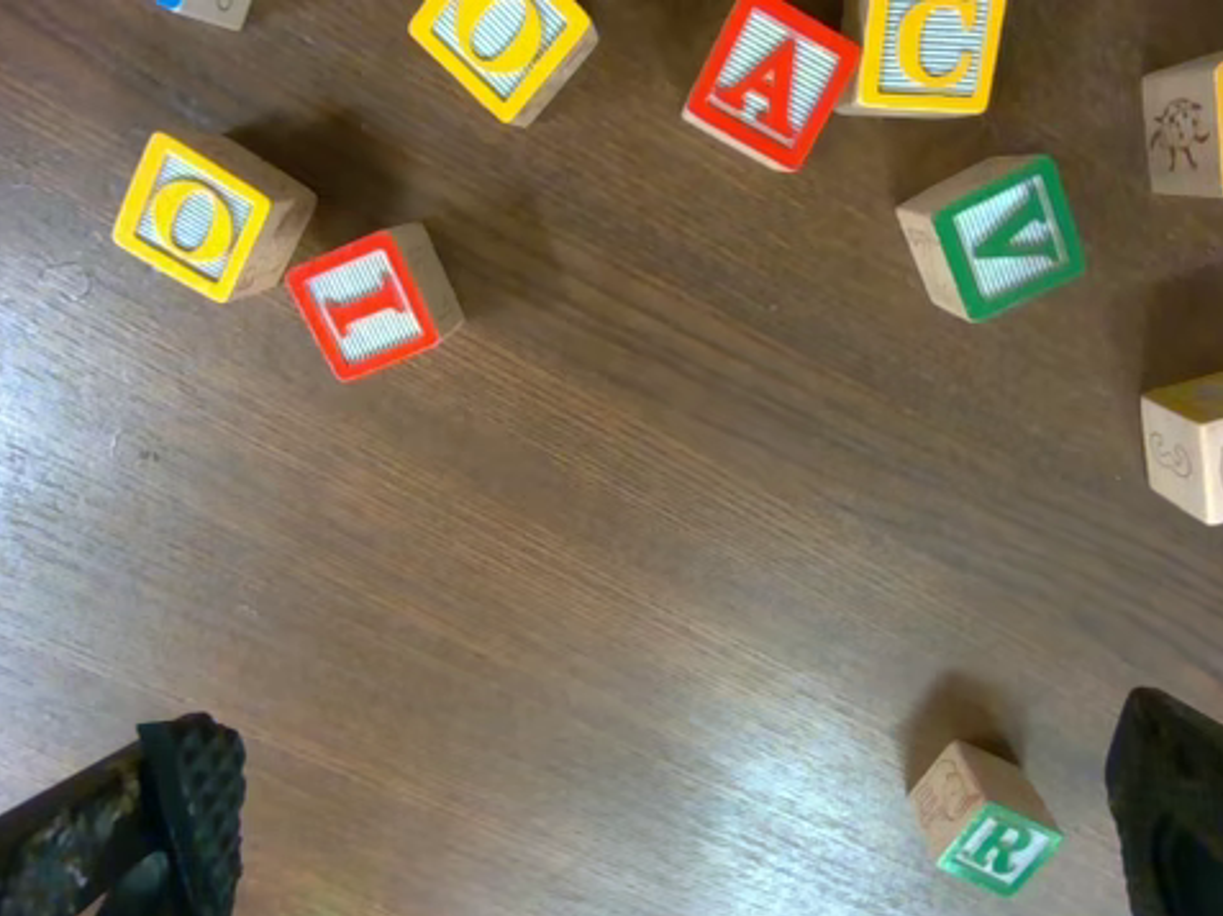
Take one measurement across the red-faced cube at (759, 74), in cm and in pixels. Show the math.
True size ≈ 3.0 cm
Opposite edges: (713, 49), (830, 114)
Apparent size = √((830 - 713)² + (114 - 49)²) = 134 px
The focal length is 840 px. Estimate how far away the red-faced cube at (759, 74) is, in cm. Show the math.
Distance = focal length · true size / apparent size = 840 · 3.0 / 134 = 18.8 cm
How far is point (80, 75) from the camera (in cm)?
21.7
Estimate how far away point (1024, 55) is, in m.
0.21
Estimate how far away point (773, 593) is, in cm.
26.5
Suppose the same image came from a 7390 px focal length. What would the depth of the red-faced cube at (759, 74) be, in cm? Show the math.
Distance = focal length · true size / apparent size = 7390 · 3.0 / 134 = 165.4 cm
